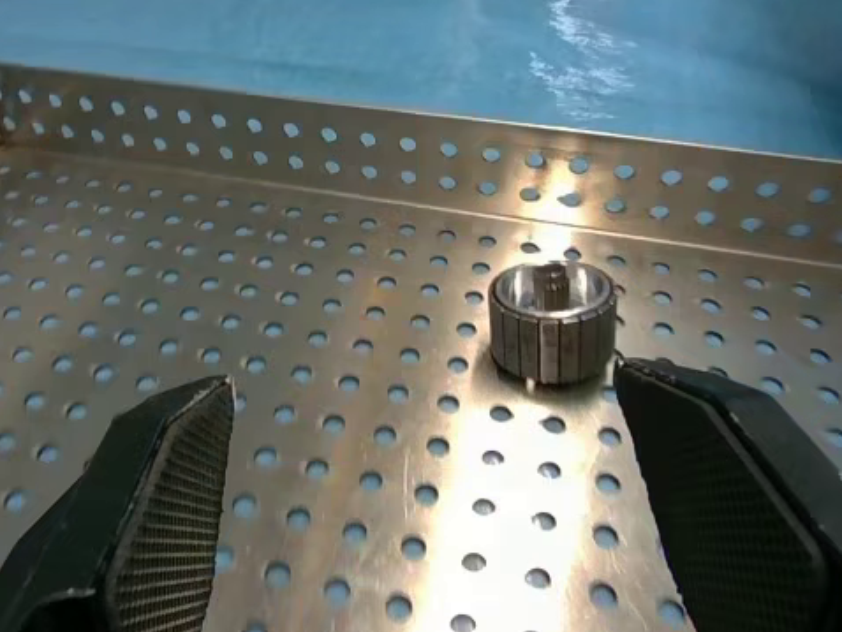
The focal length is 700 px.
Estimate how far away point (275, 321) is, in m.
0.236
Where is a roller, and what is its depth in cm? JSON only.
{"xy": [552, 324], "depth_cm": 20.0}
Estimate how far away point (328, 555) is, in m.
0.178
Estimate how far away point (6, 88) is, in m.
0.303
